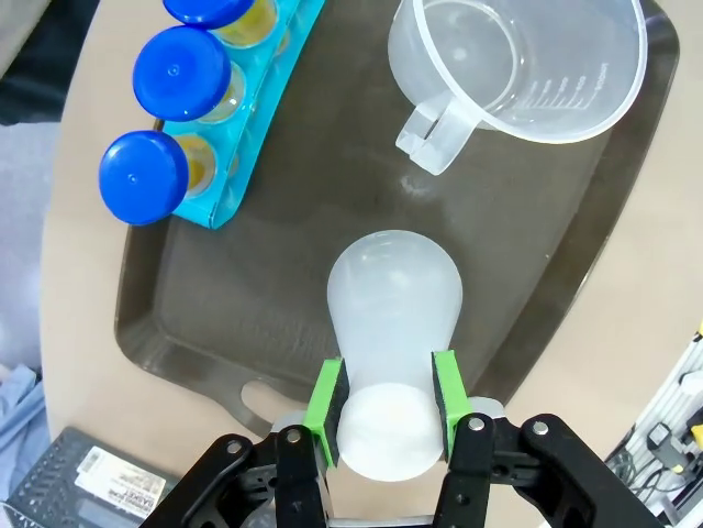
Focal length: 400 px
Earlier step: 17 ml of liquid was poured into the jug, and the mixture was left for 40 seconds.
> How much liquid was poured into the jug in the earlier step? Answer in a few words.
17 ml of liquid
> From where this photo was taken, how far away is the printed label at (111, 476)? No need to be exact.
Around 29 cm
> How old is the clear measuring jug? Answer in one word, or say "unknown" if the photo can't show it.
Unknown
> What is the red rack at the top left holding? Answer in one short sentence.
The rack is blue, not red, and it holds containers with lids.
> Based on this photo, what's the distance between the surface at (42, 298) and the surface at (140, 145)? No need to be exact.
Around 25 cm
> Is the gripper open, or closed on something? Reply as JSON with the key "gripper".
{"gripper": "closed on something"}
